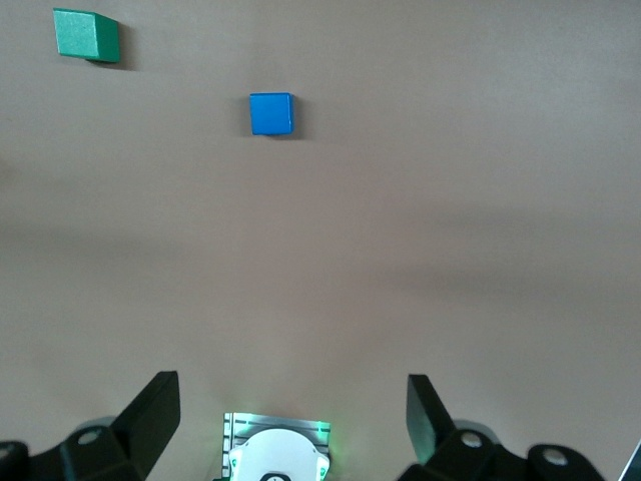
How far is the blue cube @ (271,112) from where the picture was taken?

~48.5 centimeters

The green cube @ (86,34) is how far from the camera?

~45.4 centimeters

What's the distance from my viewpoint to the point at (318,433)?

~71.6 centimeters

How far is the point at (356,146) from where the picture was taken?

~54.3 centimeters

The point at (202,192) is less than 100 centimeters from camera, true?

yes

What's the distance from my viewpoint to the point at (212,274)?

~61.0 centimeters

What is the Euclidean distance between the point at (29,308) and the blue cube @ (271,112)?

~52.4 centimeters

